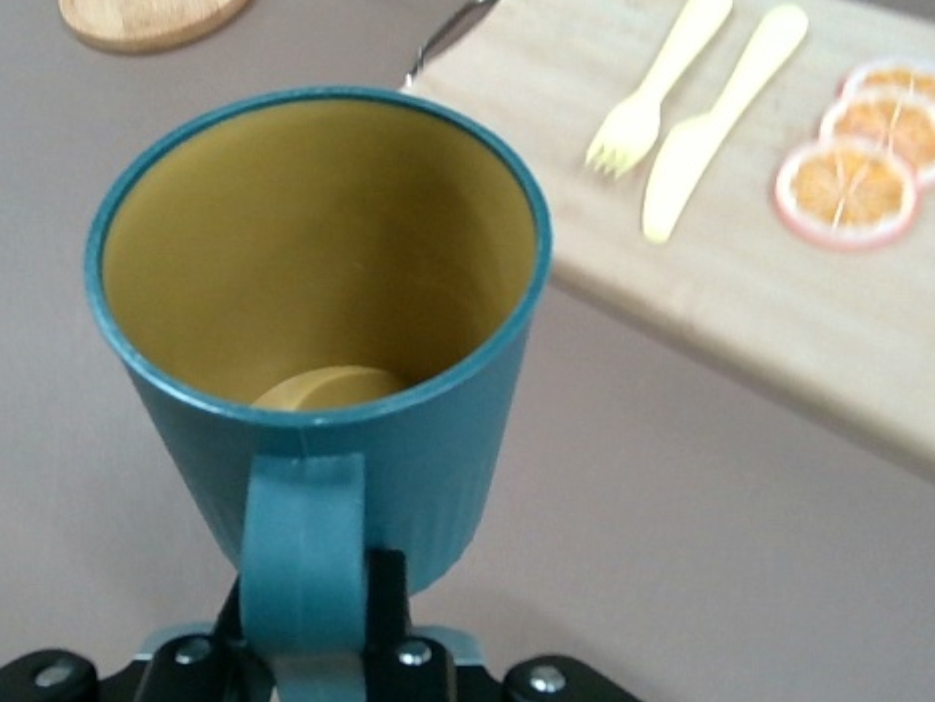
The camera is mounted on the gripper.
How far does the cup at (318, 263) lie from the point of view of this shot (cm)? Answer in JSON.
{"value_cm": 20}
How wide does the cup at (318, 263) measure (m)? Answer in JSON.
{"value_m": 0.07}
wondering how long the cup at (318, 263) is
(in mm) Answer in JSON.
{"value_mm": 110}
